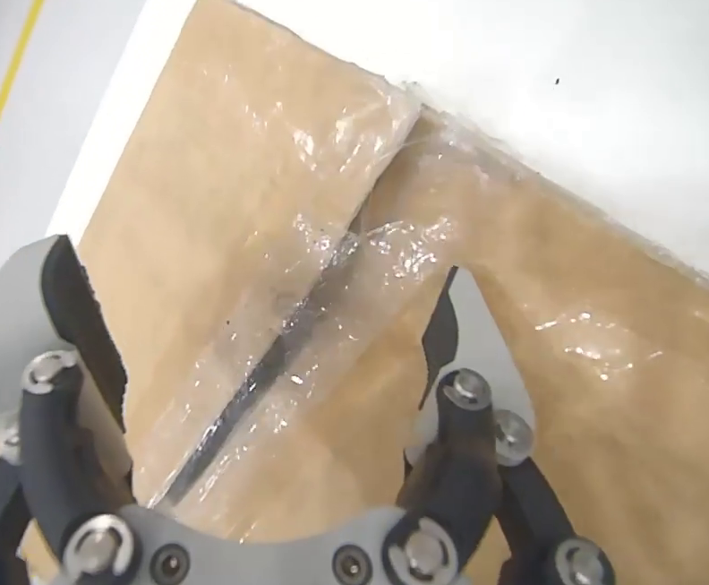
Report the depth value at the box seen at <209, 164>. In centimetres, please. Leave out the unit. 16.2
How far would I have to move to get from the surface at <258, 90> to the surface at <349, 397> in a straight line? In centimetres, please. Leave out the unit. 11.4
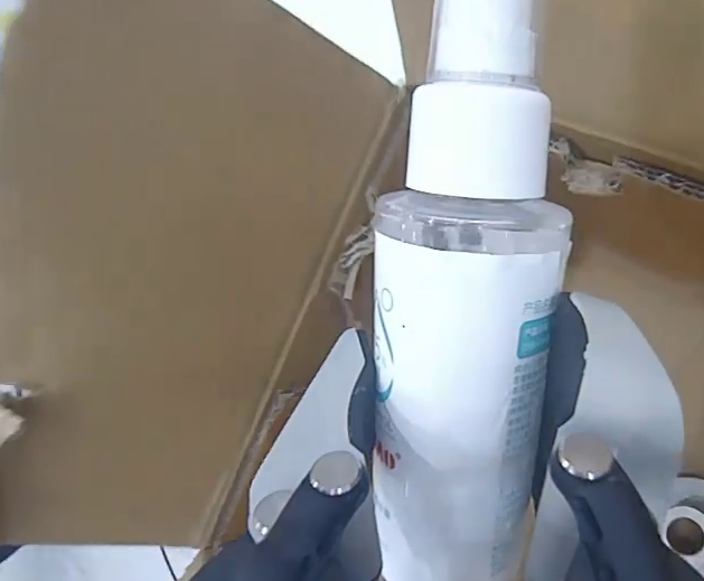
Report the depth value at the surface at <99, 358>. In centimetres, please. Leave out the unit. 19.9
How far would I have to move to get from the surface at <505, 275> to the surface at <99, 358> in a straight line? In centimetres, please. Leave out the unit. 15.5
